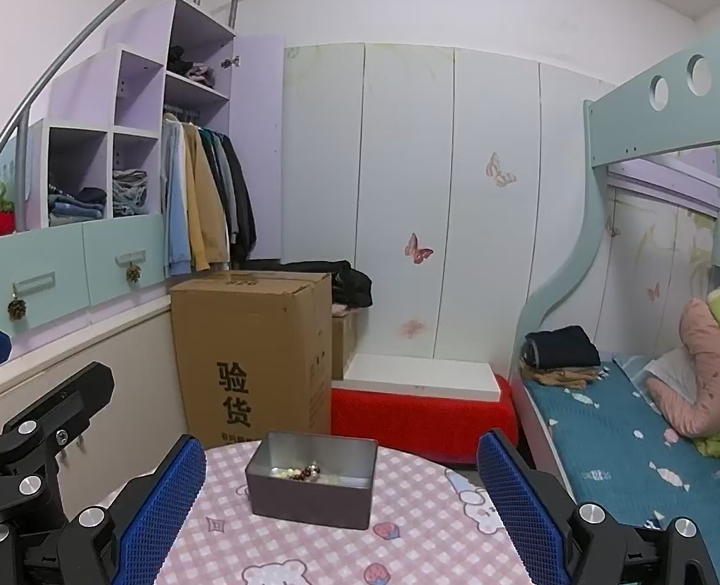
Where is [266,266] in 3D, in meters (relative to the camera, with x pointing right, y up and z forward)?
(-0.422, 0.123, 1.660)

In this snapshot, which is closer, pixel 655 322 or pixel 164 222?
pixel 164 222

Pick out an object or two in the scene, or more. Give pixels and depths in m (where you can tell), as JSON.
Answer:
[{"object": "white board", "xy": [421, 377], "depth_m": 1.535}, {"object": "tall cardboard box", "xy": [257, 348], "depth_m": 1.043}, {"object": "bunk bed", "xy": [677, 458]}, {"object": "grey metal tin", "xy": [311, 503], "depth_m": 0.363}]

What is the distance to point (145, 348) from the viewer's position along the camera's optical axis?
38.94 inches

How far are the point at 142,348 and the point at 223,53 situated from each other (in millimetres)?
1436

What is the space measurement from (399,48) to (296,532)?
1.81 meters

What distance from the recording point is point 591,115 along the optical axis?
1.32 m

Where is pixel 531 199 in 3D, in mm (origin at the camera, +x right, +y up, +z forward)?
(763, 428, 1513)

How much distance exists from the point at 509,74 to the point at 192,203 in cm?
145.4

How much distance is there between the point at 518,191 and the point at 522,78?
1.808 ft

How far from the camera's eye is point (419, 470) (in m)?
0.48

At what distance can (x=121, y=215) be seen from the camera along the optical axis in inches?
39.25

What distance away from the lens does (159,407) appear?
103.9 centimetres

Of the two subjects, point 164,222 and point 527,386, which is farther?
point 527,386

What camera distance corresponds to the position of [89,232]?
0.84 meters

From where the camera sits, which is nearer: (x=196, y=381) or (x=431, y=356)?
(x=196, y=381)

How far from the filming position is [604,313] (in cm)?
153.2

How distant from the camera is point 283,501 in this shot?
36.7cm
